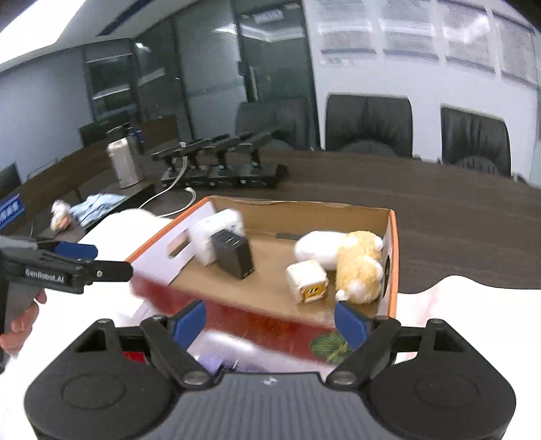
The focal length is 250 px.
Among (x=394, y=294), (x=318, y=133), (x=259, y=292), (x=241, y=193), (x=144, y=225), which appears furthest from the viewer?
(x=318, y=133)

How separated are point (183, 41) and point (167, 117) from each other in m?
1.834

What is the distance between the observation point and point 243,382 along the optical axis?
55mm

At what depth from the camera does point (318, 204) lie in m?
0.369

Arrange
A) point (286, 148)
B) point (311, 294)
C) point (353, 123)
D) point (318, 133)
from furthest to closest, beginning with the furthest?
1. point (318, 133)
2. point (286, 148)
3. point (353, 123)
4. point (311, 294)

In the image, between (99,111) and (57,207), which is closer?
(57,207)

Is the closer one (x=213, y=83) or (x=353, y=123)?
(x=353, y=123)

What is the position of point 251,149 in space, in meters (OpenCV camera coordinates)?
(-0.046, -0.215, 0.538)

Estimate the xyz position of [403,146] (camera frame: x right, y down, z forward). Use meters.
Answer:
(0.663, -0.494, 1.075)

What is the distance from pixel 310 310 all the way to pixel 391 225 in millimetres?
149

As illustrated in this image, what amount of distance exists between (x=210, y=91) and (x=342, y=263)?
3.484 metres

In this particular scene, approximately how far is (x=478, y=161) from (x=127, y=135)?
1716 millimetres

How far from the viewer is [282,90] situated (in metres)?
2.534

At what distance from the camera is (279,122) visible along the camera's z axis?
52.47 inches

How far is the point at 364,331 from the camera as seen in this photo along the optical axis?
95 millimetres

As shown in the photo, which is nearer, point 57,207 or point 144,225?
point 144,225

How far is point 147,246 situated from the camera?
326mm

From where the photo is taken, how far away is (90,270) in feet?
0.564

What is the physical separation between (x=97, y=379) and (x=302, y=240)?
1.005ft

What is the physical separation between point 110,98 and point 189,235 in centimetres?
419.4

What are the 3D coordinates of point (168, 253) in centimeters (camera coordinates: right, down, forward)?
(-15.4, 1.3, 35.6)

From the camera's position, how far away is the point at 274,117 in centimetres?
133.7

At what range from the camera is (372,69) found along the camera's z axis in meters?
1.939
